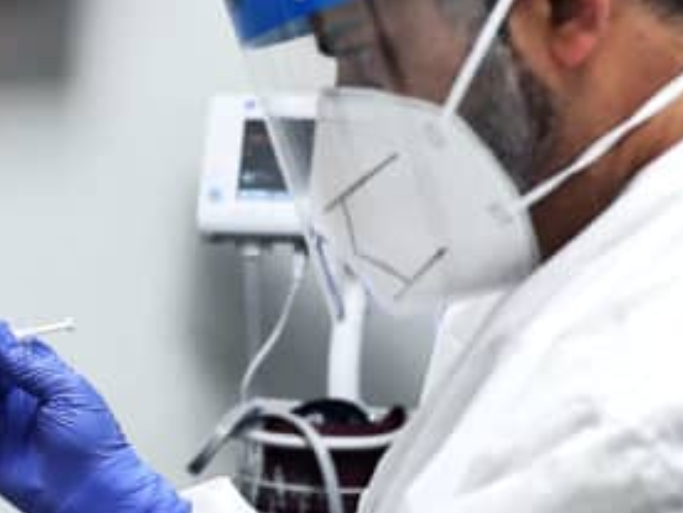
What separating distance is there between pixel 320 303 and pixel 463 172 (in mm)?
1242

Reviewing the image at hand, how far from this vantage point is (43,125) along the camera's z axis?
2399 mm

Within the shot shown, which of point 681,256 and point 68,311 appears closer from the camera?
point 681,256

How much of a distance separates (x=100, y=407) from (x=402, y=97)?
1.65 ft

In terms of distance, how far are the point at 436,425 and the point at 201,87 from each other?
117 cm

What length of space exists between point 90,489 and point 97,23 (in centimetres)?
93

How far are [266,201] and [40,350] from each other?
0.76 m

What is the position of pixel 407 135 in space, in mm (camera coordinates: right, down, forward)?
(47, -88, 1350)

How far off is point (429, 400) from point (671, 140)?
11.4 inches

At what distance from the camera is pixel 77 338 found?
2.47m

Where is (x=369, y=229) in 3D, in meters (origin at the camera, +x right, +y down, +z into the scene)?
(0.02, -0.02, 1.43)

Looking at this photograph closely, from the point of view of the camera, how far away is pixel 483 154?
4.34 feet

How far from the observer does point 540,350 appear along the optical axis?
4.12ft

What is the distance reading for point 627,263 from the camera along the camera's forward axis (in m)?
1.24

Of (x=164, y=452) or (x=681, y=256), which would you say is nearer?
(x=681, y=256)

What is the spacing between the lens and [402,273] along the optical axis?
1.43 metres

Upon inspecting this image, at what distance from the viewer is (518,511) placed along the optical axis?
1.13m

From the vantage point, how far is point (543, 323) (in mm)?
1280

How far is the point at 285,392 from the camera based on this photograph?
103 inches

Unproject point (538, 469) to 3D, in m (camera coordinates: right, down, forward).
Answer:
(0.12, 0.13, 1.13)
